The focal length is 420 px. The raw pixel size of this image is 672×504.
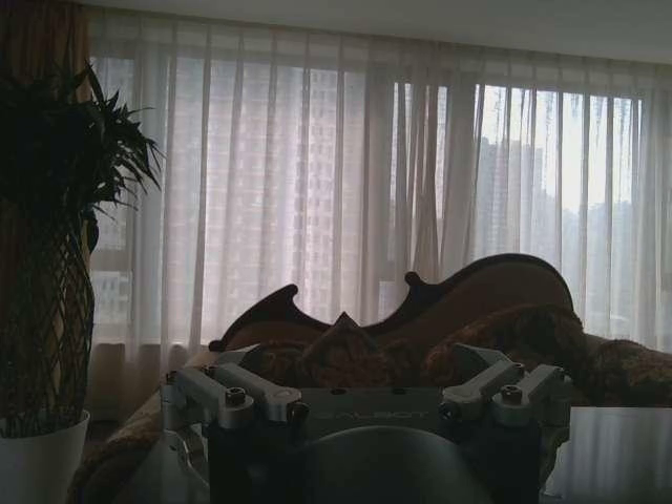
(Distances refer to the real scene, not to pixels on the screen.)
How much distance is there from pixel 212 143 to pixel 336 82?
0.811 metres

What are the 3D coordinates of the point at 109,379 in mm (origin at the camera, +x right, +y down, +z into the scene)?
(-1296, 715, 2335)

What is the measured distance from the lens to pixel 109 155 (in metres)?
1.575

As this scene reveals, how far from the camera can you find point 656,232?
104.74 inches

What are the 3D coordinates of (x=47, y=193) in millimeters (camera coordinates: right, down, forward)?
(-1087, -229, 1538)

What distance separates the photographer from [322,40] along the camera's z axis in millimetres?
2428

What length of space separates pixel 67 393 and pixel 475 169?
94.59 inches

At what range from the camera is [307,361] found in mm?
1480

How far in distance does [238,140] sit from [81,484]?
189.8cm

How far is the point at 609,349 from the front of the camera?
158.5 centimetres

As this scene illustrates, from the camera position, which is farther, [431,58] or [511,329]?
[431,58]

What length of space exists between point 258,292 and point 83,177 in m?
1.084

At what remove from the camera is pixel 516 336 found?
1.624 m

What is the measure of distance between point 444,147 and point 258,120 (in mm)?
1132

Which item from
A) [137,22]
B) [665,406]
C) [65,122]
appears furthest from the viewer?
[137,22]

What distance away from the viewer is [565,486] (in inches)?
16.07

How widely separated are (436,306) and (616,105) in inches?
77.52

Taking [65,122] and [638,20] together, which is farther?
[638,20]

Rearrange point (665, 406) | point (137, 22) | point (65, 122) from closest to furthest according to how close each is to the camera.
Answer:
point (665, 406) → point (65, 122) → point (137, 22)

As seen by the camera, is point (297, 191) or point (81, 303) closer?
point (81, 303)

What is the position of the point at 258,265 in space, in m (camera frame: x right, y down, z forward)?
(-0.450, 0.059, 2.390)

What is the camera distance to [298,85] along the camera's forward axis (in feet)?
7.924

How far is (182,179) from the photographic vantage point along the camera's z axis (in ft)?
7.702
